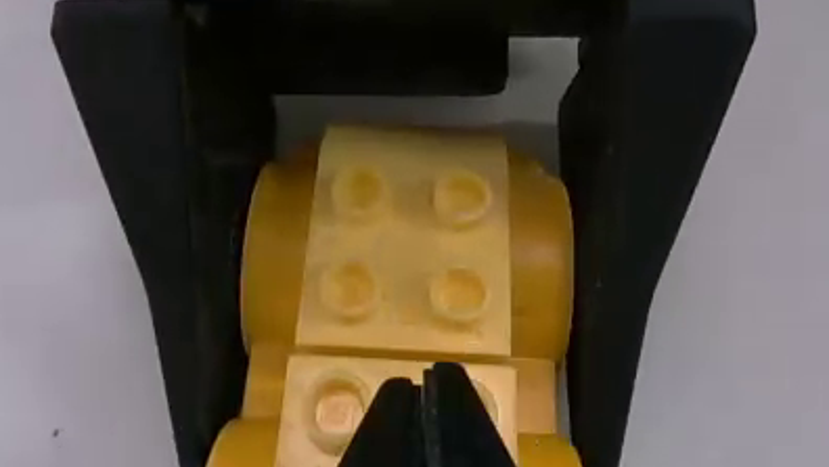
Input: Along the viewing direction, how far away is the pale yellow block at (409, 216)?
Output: Depth: 0.134 m.
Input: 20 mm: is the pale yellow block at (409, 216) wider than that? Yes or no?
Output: yes
